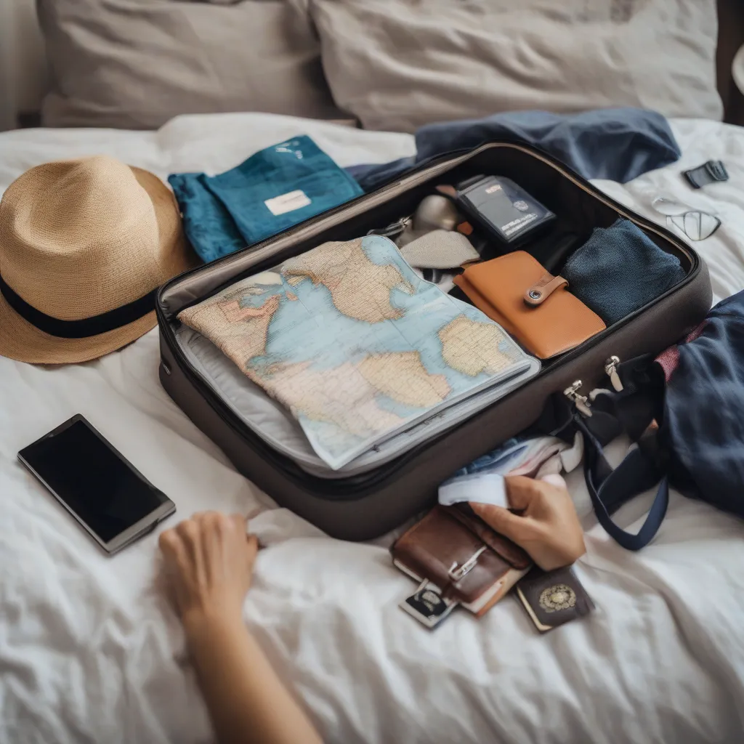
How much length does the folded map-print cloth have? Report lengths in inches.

14.5 inches

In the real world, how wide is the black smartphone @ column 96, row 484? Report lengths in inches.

3.1 inches

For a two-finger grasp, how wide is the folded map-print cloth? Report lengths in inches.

9.5 inches

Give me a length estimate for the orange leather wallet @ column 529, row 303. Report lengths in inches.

6.0 inches

